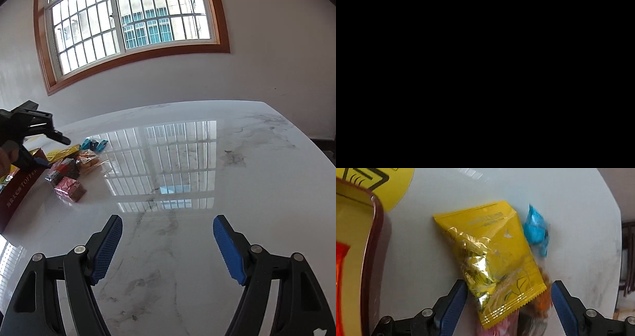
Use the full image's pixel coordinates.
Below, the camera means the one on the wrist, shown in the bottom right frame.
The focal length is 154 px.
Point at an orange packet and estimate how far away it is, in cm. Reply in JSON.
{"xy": [544, 301], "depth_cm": 15.4}
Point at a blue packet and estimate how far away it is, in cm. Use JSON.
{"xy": [535, 227], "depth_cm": 15.4}
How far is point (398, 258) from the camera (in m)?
0.097
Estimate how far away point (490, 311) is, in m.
0.105
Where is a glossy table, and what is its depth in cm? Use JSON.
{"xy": [570, 197], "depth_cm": 24.7}
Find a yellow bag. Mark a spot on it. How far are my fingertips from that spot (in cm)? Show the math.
Where the fingertips would meet: at (508, 281), depth ≈ 13.1 cm
Yellow bag: at (497, 247), depth ≈ 11.9 cm
Ahead = object depth − fingertip depth = 11.9 − 13.1 = -1.2 cm
Right of the fingertips ≈ -0.8 cm
Down from the fingertips ≈ -3.0 cm
Distance = √(ahead² + right² + down²) = √((-1.2)² + (-0.8)² + (-3.0)²) = 3.3 cm
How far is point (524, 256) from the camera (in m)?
0.133
